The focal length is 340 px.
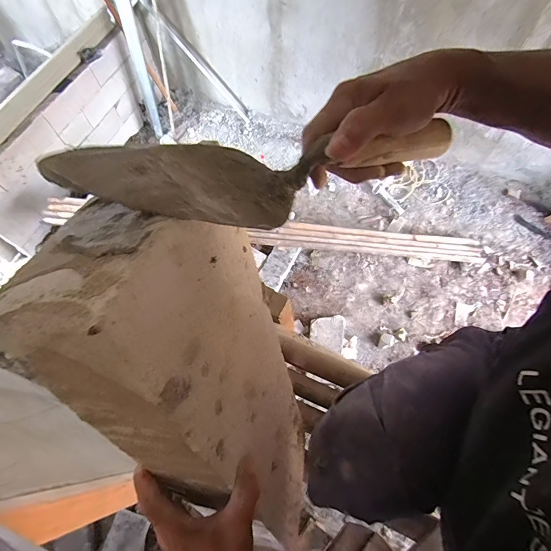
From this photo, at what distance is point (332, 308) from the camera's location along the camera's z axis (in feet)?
8.535

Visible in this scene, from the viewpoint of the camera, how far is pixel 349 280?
106.92 inches

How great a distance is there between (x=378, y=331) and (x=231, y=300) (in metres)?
2.411

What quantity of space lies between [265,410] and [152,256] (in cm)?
27.4

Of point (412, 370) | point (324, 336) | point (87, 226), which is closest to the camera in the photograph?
point (87, 226)

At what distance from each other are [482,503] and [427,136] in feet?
1.040

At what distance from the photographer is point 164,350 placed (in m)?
0.197

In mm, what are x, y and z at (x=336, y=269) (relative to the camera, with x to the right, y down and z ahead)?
(499, -53, 2764)

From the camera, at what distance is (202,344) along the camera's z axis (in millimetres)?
246

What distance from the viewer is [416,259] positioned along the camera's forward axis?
2689 mm

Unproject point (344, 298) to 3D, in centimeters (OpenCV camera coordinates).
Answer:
(53.1, 18.2, 263.3)

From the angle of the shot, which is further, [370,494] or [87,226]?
[370,494]

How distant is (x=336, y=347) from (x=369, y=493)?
7.372 ft

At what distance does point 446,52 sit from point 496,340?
1.250 feet

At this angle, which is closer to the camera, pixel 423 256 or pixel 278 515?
pixel 278 515

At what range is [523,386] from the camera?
253mm

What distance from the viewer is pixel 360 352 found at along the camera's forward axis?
252.5 cm

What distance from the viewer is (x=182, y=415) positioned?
0.215 m

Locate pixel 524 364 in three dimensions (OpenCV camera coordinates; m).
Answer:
(0.193, 0.069, 0.263)

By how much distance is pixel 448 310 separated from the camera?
2.610 m

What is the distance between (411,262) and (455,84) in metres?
2.624

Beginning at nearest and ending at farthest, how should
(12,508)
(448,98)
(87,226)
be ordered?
(87,226) → (448,98) → (12,508)

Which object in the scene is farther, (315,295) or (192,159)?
(315,295)
